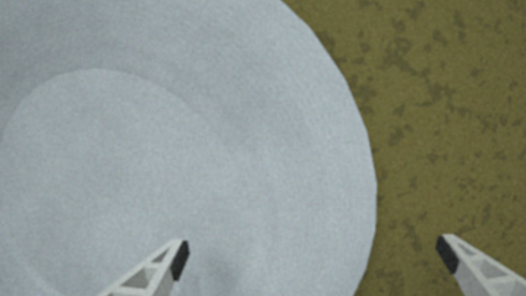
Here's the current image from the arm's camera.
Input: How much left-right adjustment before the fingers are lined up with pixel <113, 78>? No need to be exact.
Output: For pixel <113, 78>: 8 cm left.
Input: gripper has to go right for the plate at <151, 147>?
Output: no
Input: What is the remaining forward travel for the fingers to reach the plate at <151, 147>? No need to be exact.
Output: Estimated 2 cm.
